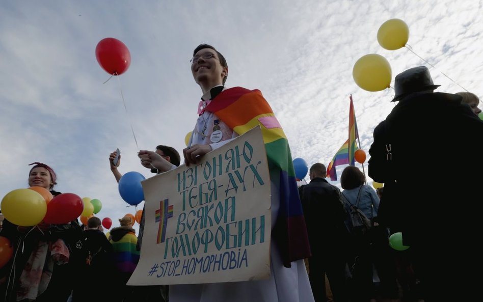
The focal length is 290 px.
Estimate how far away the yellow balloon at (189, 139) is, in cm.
609.2
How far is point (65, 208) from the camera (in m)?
2.715
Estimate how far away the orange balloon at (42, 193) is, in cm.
280.2
